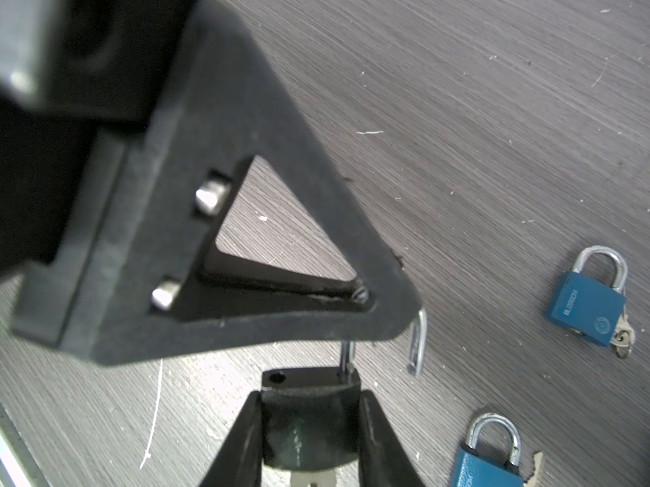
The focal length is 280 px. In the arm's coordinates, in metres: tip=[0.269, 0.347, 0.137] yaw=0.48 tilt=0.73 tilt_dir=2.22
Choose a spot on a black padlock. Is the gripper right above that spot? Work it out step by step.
Black padlock: at (311, 428)
Going straight down, the gripper lands at: (306, 404)
Offset right in the picture ≈ 0.003 m
Offset up in the picture ≈ -0.004 m
Picture right, in the arm's axes = (cos(yaw), sin(yaw)) = (cos(0.48), sin(0.48)) = (0.887, 0.462)
Picture up, in the arm's axes = (-sin(yaw), cos(yaw)) = (-0.462, 0.887)
Move = offset right · picture right + offset up · picture up = 0.003 · (0.887, 0.462) + (-0.004) · (-0.462, 0.887) = (0.005, -0.002) m
Target = tip + move = (0.269, 0.347) + (0.005, -0.002) = (0.274, 0.345) m
Length of the move = √(0.005² + (-0.002)²) = 0.005 m
Lined up (within 0.02 m)? 0.005 < 0.02, so yes
